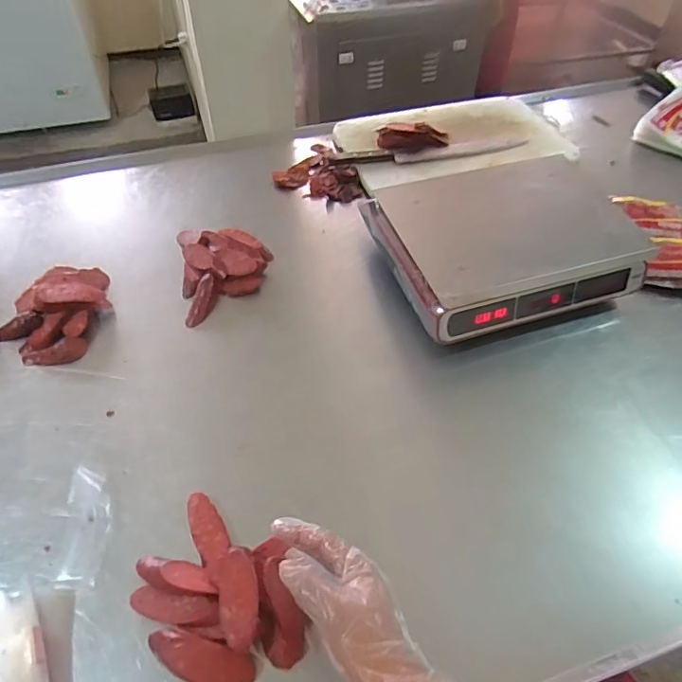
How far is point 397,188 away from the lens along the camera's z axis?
2.669ft

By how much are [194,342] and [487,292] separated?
416 mm

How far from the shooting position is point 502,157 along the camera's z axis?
104.1cm

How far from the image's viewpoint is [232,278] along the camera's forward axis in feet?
2.72

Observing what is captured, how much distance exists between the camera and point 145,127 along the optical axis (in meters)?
2.61

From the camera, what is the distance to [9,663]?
48.3cm

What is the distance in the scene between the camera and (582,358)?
77.5 centimetres

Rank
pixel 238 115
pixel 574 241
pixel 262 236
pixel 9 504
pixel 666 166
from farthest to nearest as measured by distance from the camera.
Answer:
pixel 238 115, pixel 666 166, pixel 262 236, pixel 574 241, pixel 9 504

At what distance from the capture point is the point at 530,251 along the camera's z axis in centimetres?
74.6

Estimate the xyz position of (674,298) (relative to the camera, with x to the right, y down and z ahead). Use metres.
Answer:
(0.525, -0.066, 0.835)

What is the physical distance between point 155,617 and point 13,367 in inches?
16.62

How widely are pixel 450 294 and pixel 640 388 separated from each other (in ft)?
1.00

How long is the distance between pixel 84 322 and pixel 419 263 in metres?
0.49

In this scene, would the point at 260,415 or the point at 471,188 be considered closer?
the point at 260,415

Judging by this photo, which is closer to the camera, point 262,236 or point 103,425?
point 103,425

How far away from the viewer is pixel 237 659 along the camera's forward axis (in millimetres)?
488

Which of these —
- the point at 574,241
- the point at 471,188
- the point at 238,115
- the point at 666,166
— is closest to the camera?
the point at 574,241

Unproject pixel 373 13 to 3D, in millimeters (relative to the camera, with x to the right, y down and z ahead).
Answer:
(100, -1003, 1626)

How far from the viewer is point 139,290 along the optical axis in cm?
85.2

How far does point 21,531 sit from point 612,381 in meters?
0.77

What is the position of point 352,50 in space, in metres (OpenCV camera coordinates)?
(0.038, -0.935, 1.709)

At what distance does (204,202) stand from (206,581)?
0.69 meters
